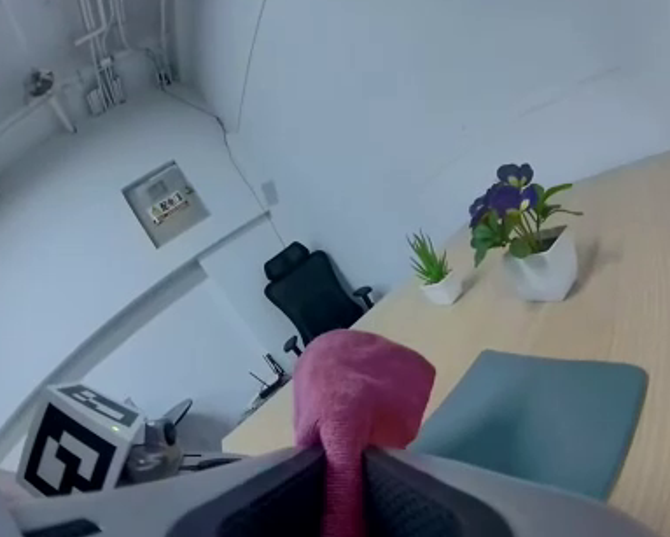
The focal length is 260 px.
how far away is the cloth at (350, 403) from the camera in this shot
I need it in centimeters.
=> Roughly 9.9 cm.
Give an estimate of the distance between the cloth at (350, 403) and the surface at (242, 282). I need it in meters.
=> Roughly 2.084 m.
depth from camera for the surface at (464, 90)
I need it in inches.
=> Roughly 28.4 in.
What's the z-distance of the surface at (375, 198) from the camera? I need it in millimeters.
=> Roughly 1327 mm.
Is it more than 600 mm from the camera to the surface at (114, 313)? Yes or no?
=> Yes.
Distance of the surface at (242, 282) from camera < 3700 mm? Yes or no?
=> Yes.
